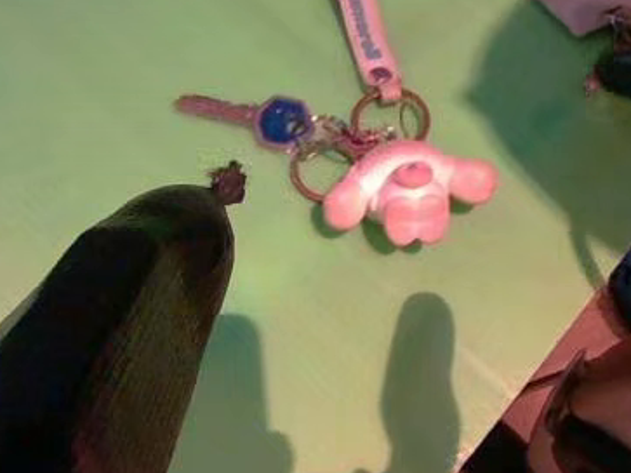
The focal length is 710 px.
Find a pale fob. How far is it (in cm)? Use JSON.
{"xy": [404, 181], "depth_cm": 22.3}
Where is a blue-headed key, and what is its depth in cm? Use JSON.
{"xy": [280, 120], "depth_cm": 25.6}
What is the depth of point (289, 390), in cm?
20.9
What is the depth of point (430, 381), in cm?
21.7
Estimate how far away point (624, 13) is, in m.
0.321
